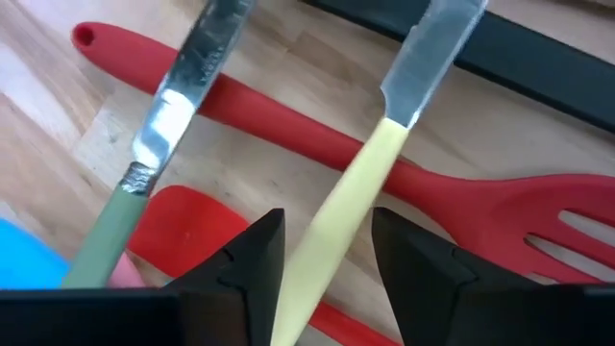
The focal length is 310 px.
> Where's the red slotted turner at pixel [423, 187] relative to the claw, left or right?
Easy: right.
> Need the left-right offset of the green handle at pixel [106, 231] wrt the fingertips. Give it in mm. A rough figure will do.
It comes to 81 millimeters to the left.
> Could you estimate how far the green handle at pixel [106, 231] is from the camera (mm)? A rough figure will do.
Roughly 109 millimeters.
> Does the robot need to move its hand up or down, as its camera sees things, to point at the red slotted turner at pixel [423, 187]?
Camera frame says up.
